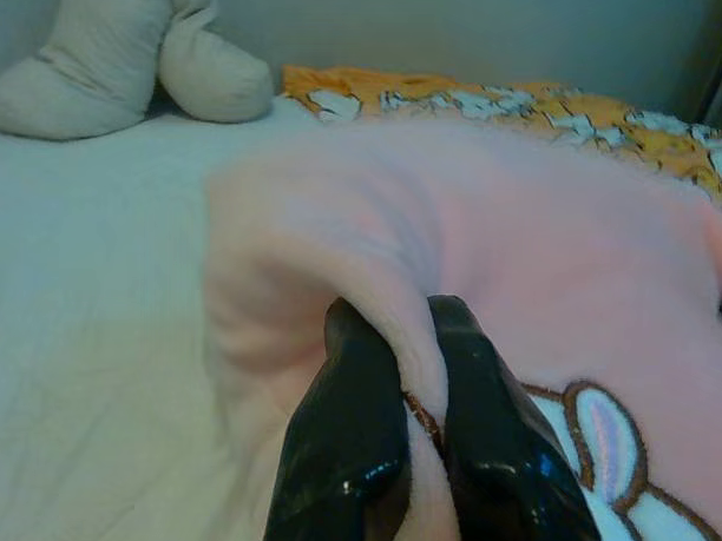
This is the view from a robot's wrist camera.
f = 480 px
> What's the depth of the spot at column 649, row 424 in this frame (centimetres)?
10.9 centimetres
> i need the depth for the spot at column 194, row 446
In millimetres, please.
329 millimetres
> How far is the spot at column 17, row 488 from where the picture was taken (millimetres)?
298 millimetres
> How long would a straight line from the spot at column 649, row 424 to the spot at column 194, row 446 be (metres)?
0.296 metres
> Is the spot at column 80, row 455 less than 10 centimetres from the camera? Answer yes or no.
No
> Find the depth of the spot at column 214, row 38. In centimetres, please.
86.9 centimetres
